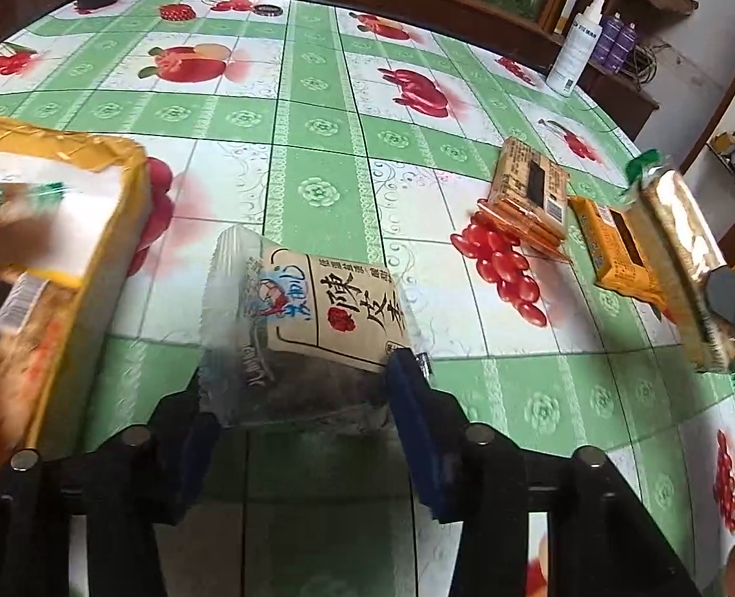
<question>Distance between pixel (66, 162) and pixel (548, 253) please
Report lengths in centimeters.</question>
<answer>They're about 27.2 cm apart.</answer>
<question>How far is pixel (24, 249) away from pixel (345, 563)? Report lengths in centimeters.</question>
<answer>18.1 cm</answer>
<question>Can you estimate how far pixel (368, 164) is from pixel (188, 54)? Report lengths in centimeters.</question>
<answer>19.7 cm</answer>
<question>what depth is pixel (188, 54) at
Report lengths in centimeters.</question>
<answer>The camera is 26.7 cm from pixel (188, 54).</answer>
